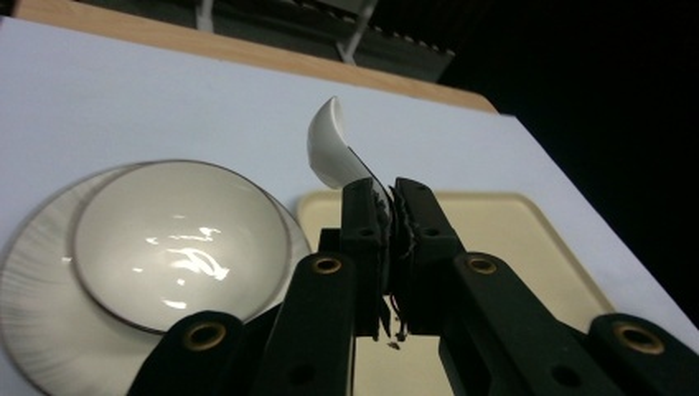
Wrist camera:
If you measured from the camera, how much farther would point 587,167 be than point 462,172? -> 0.545 meters
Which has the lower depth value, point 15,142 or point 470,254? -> point 470,254
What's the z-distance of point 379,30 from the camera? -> 2.559 meters
